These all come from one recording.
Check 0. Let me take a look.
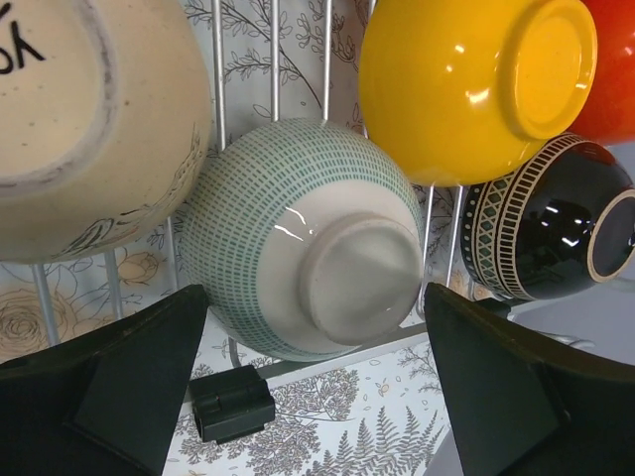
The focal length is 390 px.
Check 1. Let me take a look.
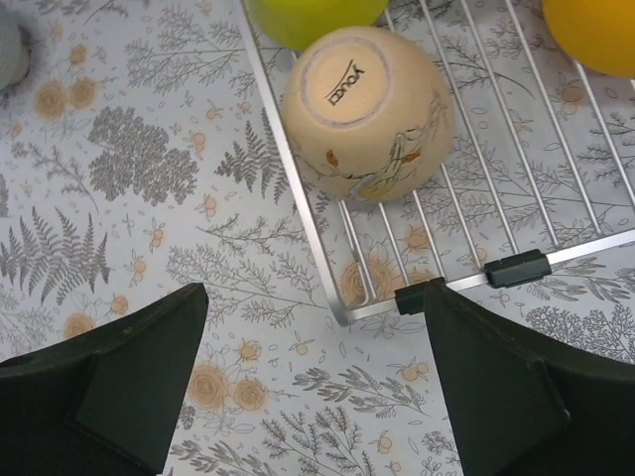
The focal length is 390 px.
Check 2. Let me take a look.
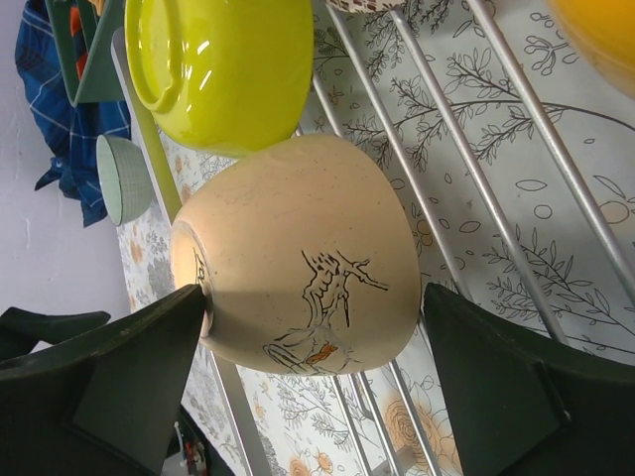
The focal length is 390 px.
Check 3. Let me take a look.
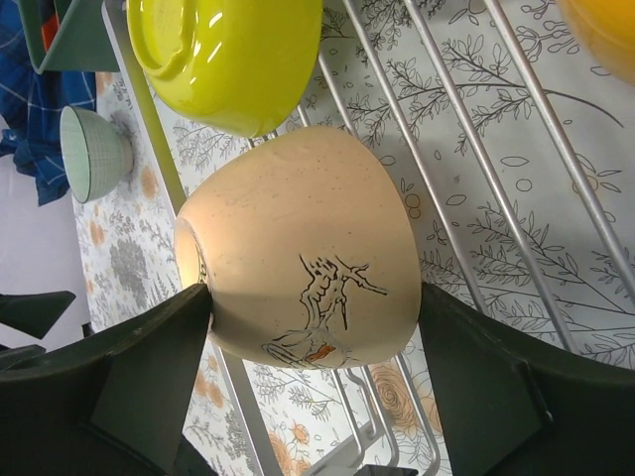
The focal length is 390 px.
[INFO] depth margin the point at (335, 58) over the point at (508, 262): 5.0 centimetres.
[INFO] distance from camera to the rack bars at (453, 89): 13.8 centimetres.
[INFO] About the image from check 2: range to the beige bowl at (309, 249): 12.9 centimetres.
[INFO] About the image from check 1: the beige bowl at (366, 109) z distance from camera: 20.2 centimetres.
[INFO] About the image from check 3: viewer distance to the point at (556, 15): 14.7 centimetres.
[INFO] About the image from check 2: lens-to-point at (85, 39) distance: 38.8 centimetres.
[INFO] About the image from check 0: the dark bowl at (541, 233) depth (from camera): 20.9 centimetres.
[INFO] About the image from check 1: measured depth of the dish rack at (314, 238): 22.3 centimetres.
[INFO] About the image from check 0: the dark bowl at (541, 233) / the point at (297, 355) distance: 14.8 centimetres.
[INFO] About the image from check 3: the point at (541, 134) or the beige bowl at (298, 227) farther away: The point at (541, 134).
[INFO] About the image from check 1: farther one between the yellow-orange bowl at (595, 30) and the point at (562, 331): The point at (562, 331).
